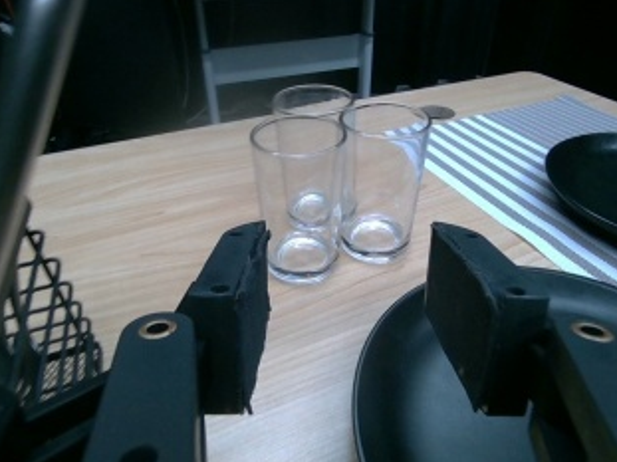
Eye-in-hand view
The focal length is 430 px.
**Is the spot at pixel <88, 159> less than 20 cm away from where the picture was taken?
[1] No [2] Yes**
[1] No

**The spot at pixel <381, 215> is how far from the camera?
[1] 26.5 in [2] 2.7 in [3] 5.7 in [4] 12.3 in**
[4] 12.3 in

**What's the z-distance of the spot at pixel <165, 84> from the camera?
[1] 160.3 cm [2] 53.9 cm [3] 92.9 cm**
[1] 160.3 cm

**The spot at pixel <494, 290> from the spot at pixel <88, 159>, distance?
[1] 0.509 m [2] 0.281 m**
[1] 0.509 m

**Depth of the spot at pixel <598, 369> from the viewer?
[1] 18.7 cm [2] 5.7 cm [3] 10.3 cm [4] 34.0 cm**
[2] 5.7 cm

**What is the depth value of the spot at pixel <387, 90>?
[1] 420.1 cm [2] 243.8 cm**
[2] 243.8 cm

